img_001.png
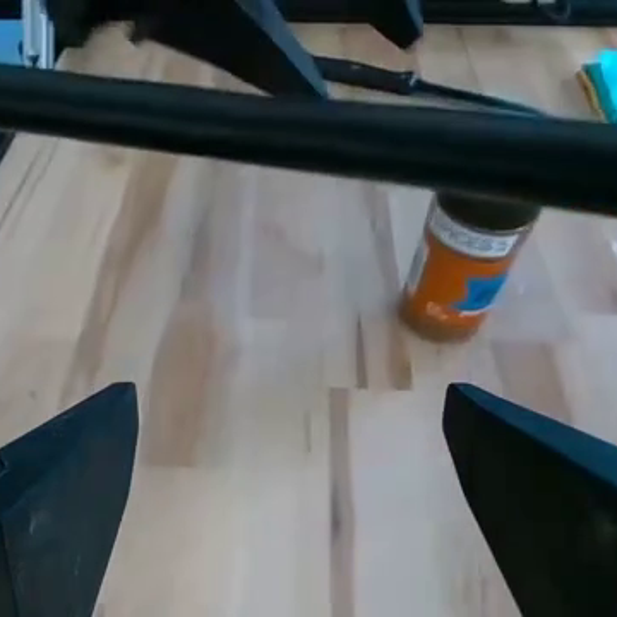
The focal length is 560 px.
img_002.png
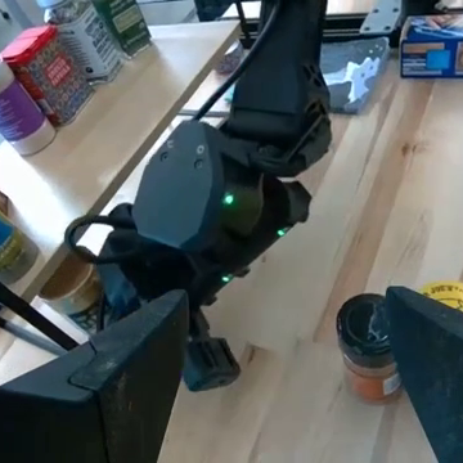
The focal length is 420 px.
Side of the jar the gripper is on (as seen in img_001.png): left
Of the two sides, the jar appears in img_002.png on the right.
